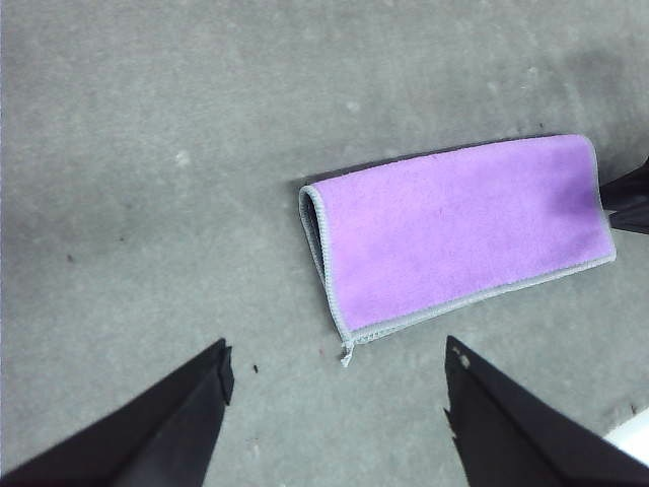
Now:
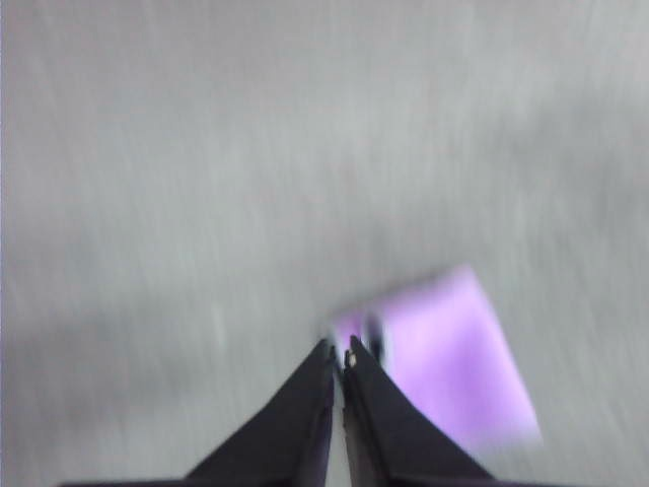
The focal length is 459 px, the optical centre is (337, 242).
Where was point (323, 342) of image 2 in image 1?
on the gripper
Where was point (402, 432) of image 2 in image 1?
on the gripper
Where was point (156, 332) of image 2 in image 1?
[106, 145]
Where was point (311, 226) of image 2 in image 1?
[296, 43]
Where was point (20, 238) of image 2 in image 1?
out of view
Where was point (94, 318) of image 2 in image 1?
[29, 119]
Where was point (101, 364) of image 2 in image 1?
[41, 174]
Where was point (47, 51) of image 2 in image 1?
out of view
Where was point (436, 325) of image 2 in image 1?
[422, 177]
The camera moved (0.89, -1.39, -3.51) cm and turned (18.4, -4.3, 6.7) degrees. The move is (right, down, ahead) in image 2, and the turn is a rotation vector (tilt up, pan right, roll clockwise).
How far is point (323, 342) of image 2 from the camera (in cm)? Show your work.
Same point in image 1: it moves with the camera, so can't triangulate
Depth ~ 12.4 cm
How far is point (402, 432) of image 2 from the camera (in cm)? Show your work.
Same point in image 1: it moves with the camera, so can't triangulate
Depth ~ 8.0 cm
